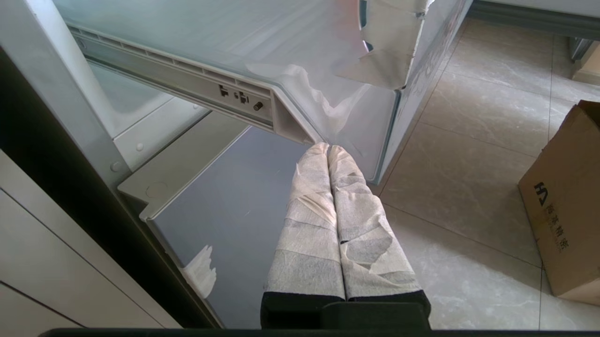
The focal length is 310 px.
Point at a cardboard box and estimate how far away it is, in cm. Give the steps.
Location: (562, 206)
Edges: (558, 128), (558, 297)
Size in pixels = 297 - 128 = 169 px
Actual size ~ 57.7 cm
Distance from the camera = focal length * actual size / size in pixels = 310 * 57.7 / 169 = 105.8 cm
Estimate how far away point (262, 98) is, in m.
0.169
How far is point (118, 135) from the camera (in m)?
0.281
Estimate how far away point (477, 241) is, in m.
1.143
